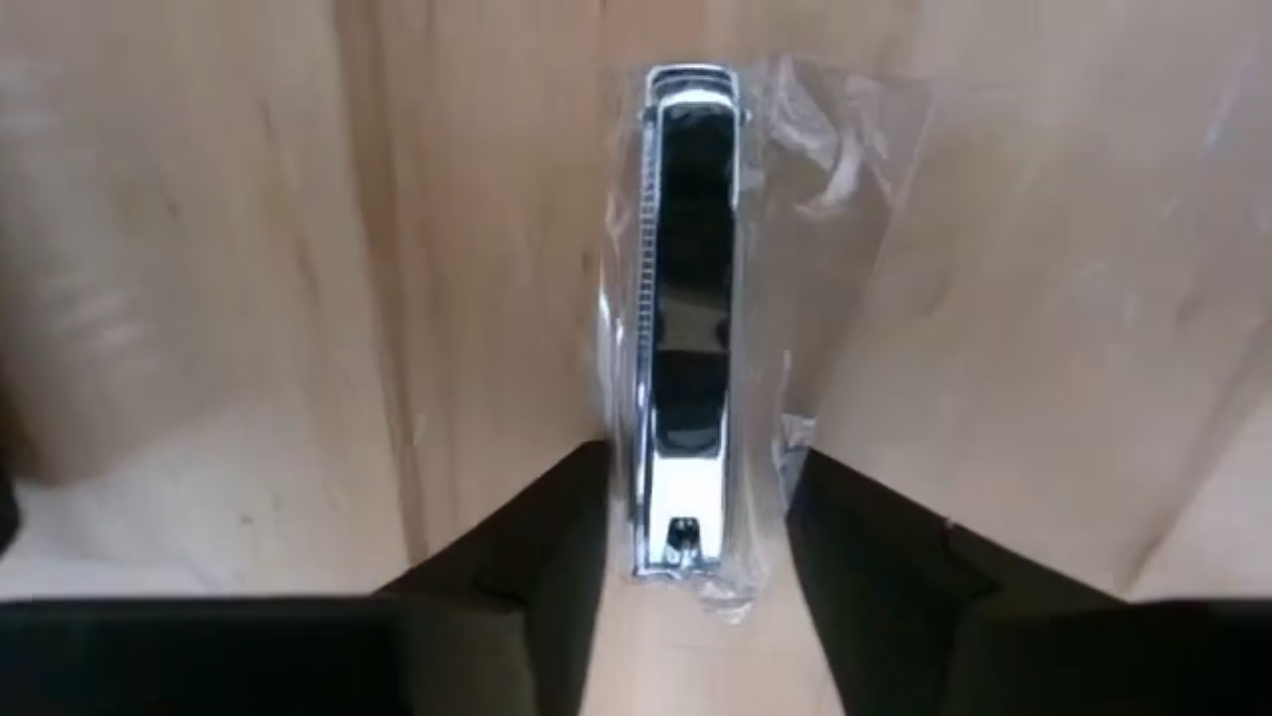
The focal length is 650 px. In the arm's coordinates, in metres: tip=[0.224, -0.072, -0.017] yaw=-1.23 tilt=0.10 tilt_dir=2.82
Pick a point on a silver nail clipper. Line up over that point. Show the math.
Silver nail clipper: at (682, 358)
Where the gripper would land: (700, 477)
Error right in the picture ≈ -0.003 m
Error up in the picture ≈ 0.027 m
Picture right, in the arm's axes = (cos(yaw), sin(yaw)) = (cos(-1.23), sin(-1.23)) = (0.334, -0.942)
Picture up, in the arm's axes = (-sin(yaw), cos(yaw)) = (0.942, 0.334)
Move = error right × picture right + error up × picture up = -0.003 × (0.334, -0.942) + 0.027 × (0.942, 0.334) = (0.024, 0.012) m
New position = tip + move = (0.224, -0.072) + (0.024, 0.012) = (0.248, -0.060) m
Distance to move = √(0.024² + 0.012²) = 0.027 m
Lined up to begin with (within 0.02 m)? 0.027 ≥ 0.02, so no
